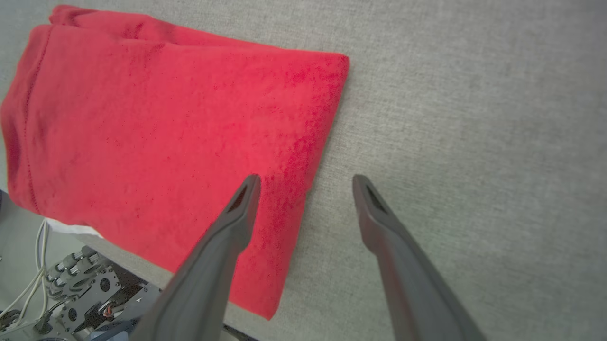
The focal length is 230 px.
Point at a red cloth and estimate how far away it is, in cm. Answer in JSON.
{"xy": [157, 119], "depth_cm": 14.1}
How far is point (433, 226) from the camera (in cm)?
12.8
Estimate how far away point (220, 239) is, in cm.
7.3
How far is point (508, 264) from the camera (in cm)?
12.0
